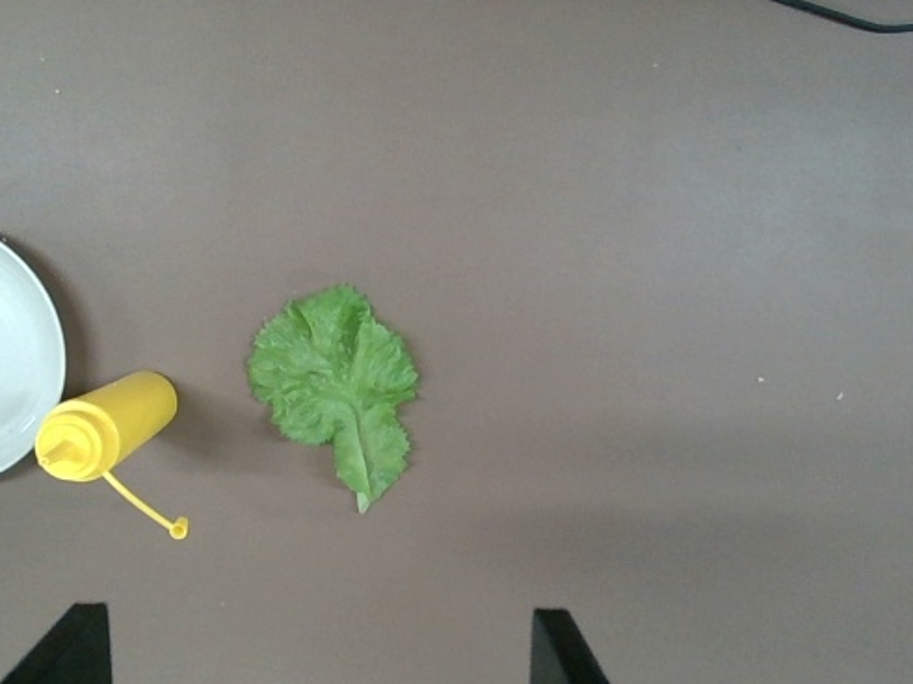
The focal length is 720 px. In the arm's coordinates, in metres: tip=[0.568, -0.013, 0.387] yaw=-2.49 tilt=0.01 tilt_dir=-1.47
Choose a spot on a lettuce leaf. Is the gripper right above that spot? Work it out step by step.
Lettuce leaf: at (330, 370)
Where the gripper would land: (353, 388)
Error right in the picture ~ -0.017 m
Error up in the picture ~ 0.013 m
Picture right, in the arm's axes = (cos(yaw), sin(yaw)) = (cos(-2.49), sin(-2.49)) = (-0.795, -0.606)
Picture up, in the arm's axes = (-sin(yaw), cos(yaw)) = (0.606, -0.795)
Move = error right * picture right + error up * picture up = -0.017 * (-0.795, -0.606) + 0.013 * (0.606, -0.795) = (0.021, 0.000) m
New position = tip + move = (0.568, -0.013) + (0.021, 0.000) = (0.589, -0.013) m
Distance to move = sqrt(0.021**2 + 0.000**2) = 0.021 m
Lined up (within 0.02 m)? 0.021 >= 0.02, so no
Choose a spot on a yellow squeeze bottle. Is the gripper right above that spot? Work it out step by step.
Yellow squeeze bottle: at (95, 430)
Where the gripper would land: (353, 388)
Error right in the picture ~ -0.142 m
Error up in the picture ~ -0.003 m
Picture right, in the arm's axes = (cos(yaw), sin(yaw)) = (cos(-2.49), sin(-2.49)) = (-0.795, -0.606)
Picture up, in the arm's axes = (-sin(yaw), cos(yaw)) = (0.606, -0.795)
Move = error right * picture right + error up * picture up = -0.142 * (-0.795, -0.606) + (-0.003) * (0.606, -0.795) = (0.111, 0.088) m
New position = tip + move = (0.568, -0.013) + (0.111, 0.088) = (0.679, 0.075) m
Distance to move = sqrt(0.111**2 + 0.088**2) = 0.142 m
Lined up (within 0.02 m)? 0.142 >= 0.02, so no
